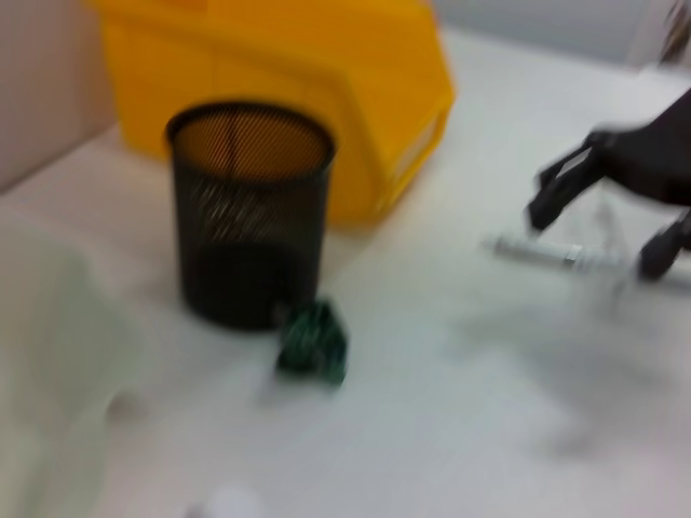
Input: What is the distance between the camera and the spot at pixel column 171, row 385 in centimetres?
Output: 32.6 cm.
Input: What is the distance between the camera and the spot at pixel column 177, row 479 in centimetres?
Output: 28.8 cm.
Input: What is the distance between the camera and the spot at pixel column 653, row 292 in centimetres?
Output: 43.0 cm.
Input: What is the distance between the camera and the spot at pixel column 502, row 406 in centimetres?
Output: 34.0 cm.
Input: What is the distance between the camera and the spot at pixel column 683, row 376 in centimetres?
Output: 37.4 cm.
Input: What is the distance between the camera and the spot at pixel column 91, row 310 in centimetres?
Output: 28.4 cm.
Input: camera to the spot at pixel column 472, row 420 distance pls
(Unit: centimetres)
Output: Close to 33.1 cm.
